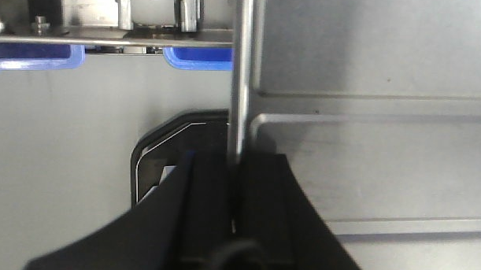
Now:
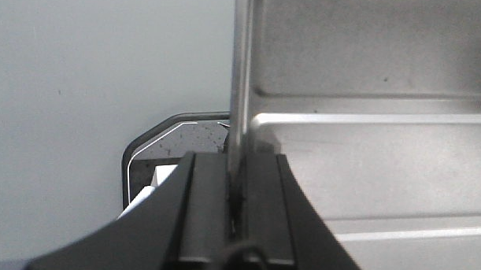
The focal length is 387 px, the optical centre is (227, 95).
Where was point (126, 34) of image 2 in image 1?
hidden
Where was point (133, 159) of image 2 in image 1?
[141, 159]
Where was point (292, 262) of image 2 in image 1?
on the gripper
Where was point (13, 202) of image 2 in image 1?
[19, 202]
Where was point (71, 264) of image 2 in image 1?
on the gripper
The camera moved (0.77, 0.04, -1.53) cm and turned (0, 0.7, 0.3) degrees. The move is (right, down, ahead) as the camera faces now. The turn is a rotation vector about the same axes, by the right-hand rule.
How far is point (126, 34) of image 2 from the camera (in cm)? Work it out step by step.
In image 1: hidden, so can't triangulate
Depth by eye ≈ 87.6 cm
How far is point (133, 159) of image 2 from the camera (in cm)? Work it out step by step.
In image 1: (141, 159)
Lens distortion: small
With the camera's turn undone = (141, 159) rotated by (0, -0.7, -0.3) degrees = (136, 160)
Disparity in x = 136 - 133 = 3 px, too small to triangulate
Depth by eye ≈ 92.8 cm
